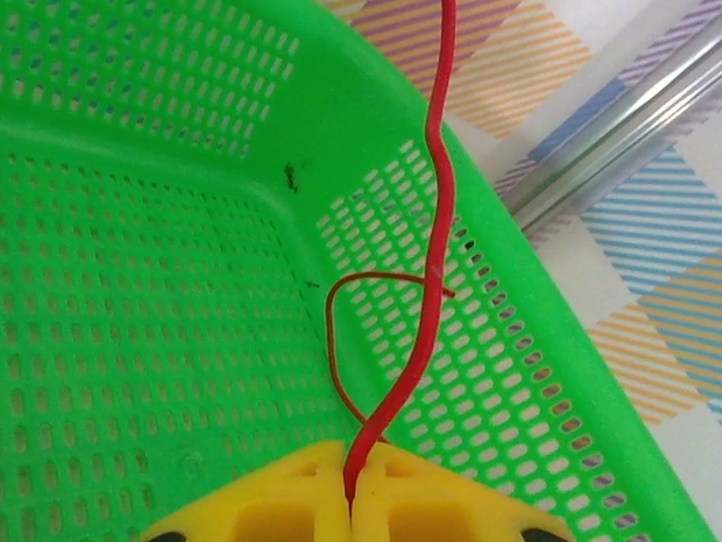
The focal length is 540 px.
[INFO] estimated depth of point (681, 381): 394 millimeters.
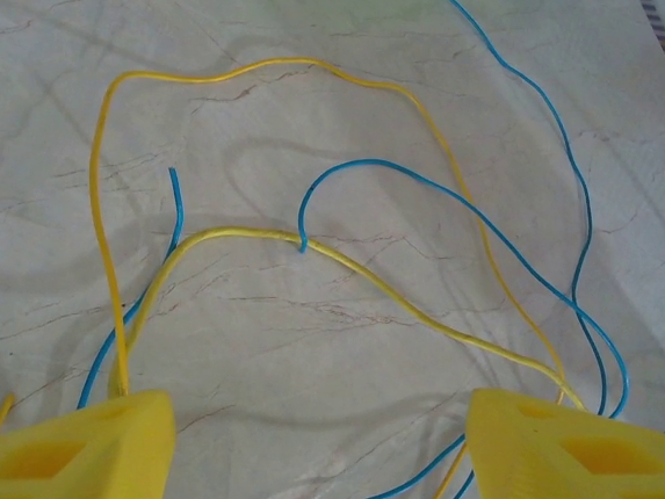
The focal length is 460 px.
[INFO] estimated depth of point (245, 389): 147 millimeters.
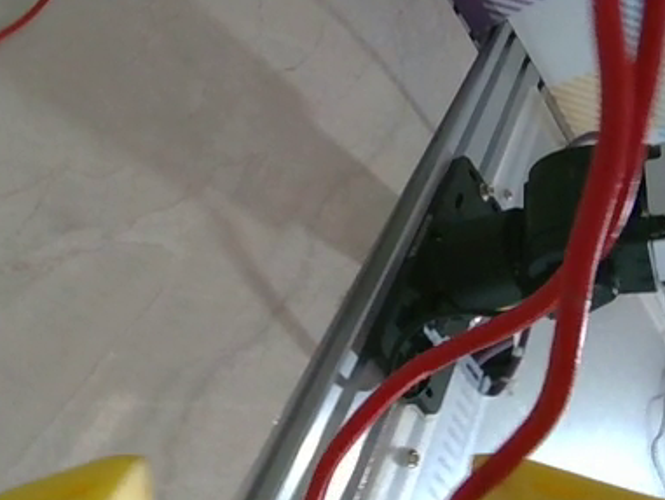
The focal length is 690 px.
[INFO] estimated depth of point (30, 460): 254 millimeters.
